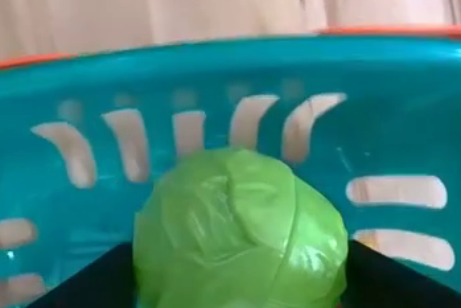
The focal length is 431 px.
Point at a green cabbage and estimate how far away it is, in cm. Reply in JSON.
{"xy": [242, 255], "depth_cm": 8.6}
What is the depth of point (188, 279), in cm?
8.7
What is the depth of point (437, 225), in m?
0.182
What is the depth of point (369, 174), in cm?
20.7
